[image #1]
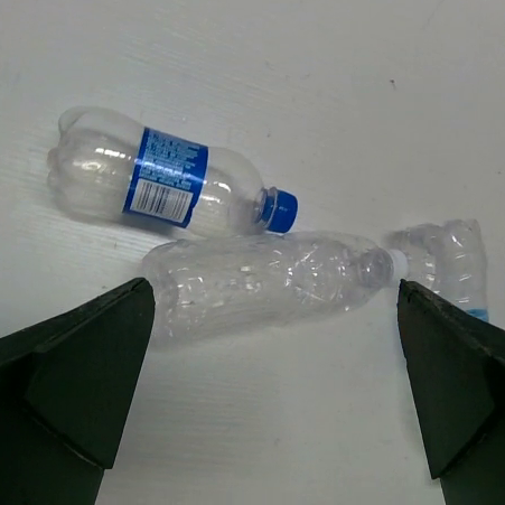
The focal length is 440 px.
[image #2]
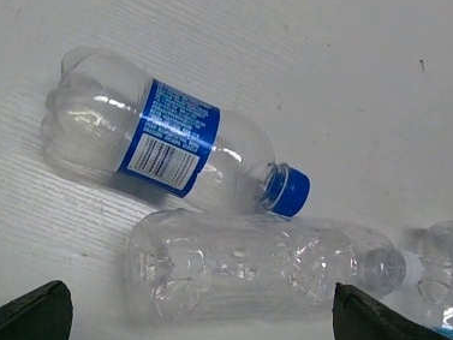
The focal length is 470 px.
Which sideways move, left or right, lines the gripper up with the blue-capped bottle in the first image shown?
left
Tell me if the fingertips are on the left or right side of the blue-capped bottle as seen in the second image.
right
